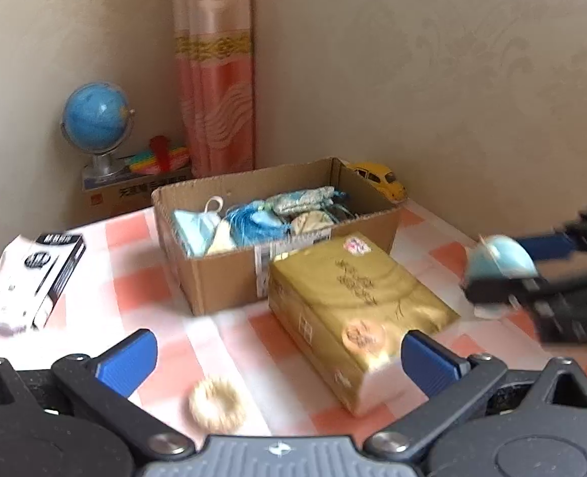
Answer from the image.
[request] Depth estimate for the cardboard box at column 223, row 273, please. Report lengths in cm.
[reply] 30.7
[request] Tell me the distance between the cardboard box at column 223, row 273 and the gold tissue pack at column 359, row 299. Report lengths in cm.
[reply] 11.5
[request] What's the length of the vector from the surface at column 274, row 294 to the cream scrunchie at column 216, row 404? Report lengths in cm.
[reply] 10.7
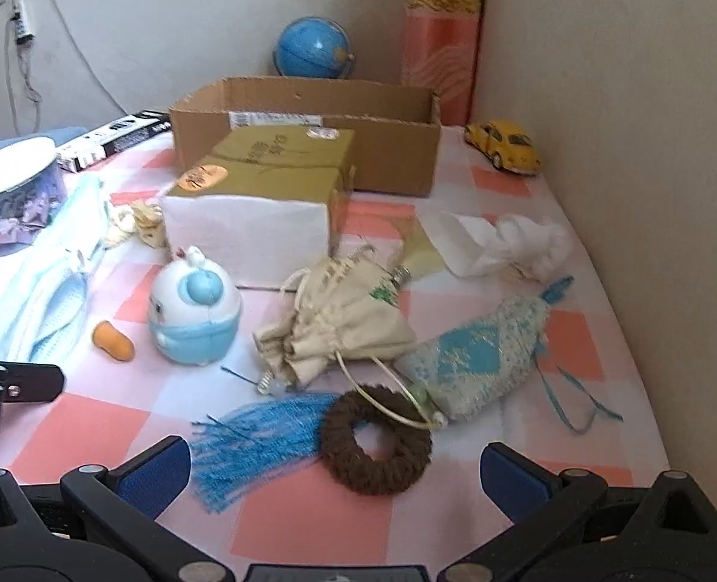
[request] Depth estimate for the blue tassel at column 256, row 436, please. Report lengths in cm.
[reply] 17.8
[request] Tell me the distance between the surface at column 606, row 152 and the blue tassel at column 256, row 436. Report lengths in cm.
[reply] 31.9
[request] What's the length of the vector from the surface at column 27, row 143 to the surface at column 130, row 292? Report lengths in cm.
[reply] 21.9
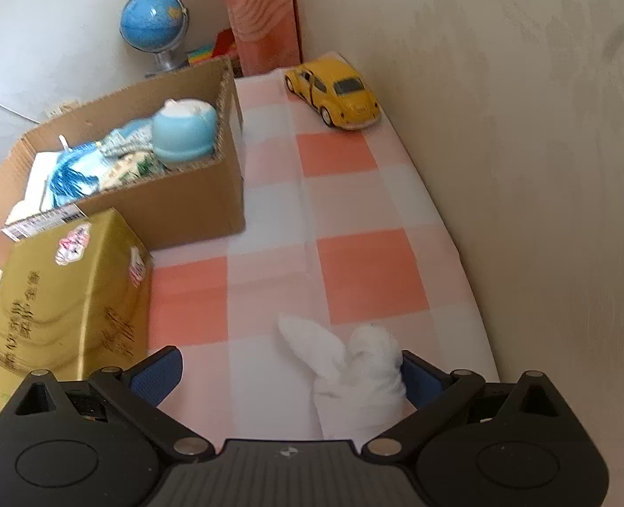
[request] Depth estimate for the gold tissue pack at column 62, row 295, please. Report lengths in cm.
[reply] 12.1
[request] Tell me the distance between the surface at column 321, row 160 and the white soft cloth toy at column 344, row 365. Report lengths in cm.
[reply] 16.6
[request] What's the length of the vector from the gold tissue pack at column 62, row 295 to the surface at column 63, row 209? Report lengths in cm.
[reply] 6.3
